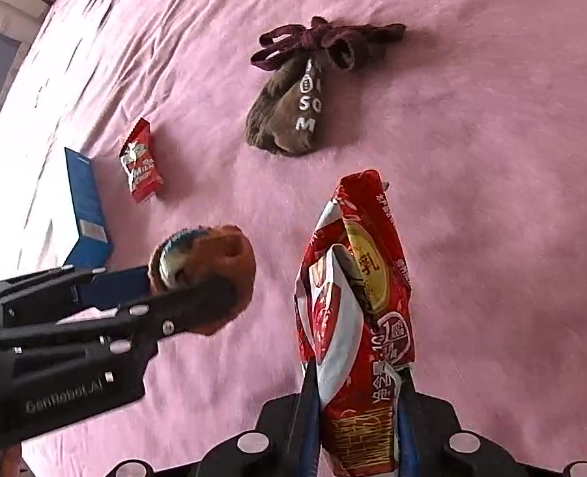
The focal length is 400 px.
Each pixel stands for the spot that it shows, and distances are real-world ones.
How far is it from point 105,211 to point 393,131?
1.080 feet

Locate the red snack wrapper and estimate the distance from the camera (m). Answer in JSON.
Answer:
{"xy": [359, 325], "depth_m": 0.097}

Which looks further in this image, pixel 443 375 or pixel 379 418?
pixel 443 375

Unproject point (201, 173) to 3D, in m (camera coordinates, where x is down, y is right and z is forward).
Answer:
(-0.055, -0.078, 0.329)

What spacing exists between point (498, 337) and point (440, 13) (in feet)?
0.707

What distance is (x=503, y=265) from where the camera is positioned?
0.593 ft

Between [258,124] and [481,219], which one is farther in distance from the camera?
[258,124]

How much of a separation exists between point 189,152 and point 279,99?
0.365 feet

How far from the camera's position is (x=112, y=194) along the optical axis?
417 mm

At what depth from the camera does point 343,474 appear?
93 millimetres

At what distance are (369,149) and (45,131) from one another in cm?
69.6

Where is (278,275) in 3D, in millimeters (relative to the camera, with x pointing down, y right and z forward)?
(24, -10, 258)

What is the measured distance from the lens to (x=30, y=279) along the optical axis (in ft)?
0.573

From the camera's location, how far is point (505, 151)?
0.192 metres

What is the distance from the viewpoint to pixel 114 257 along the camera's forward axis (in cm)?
38.4

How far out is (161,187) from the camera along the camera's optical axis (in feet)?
1.178

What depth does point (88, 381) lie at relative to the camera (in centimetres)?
10.1

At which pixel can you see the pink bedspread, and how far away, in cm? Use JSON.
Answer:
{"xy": [584, 156], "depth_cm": 16.6}

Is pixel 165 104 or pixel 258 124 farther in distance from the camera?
pixel 165 104
